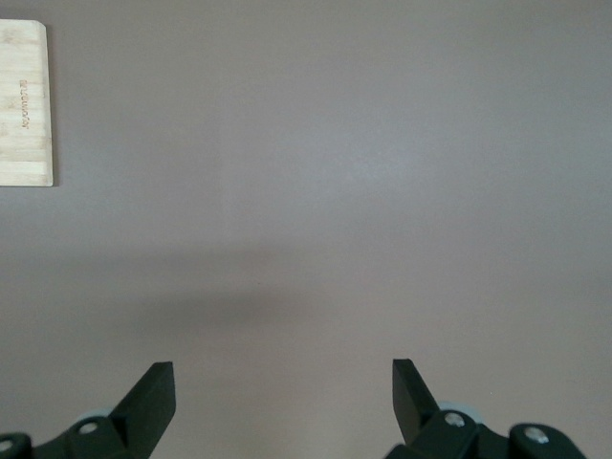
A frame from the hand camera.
Query: From this vantage point, how far off is the board at (24, 106)?
Result: 21.3 inches
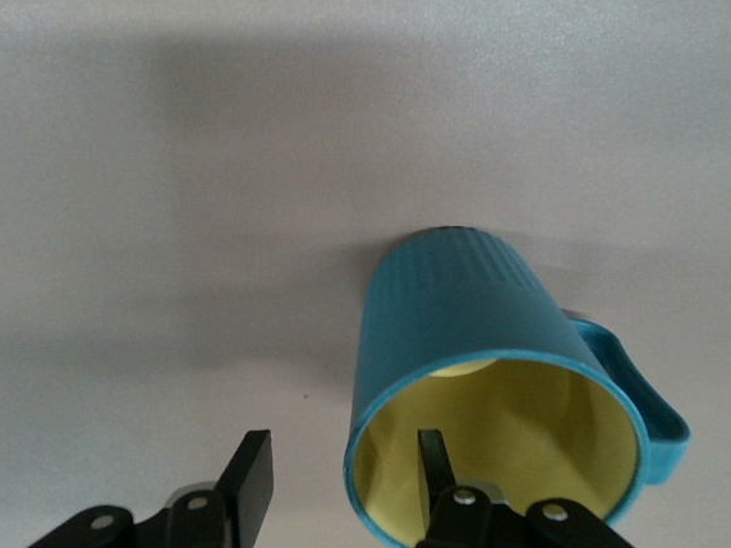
Query: From this vantage point, how far off is the cup at (476, 349)?
Result: 4.5 inches
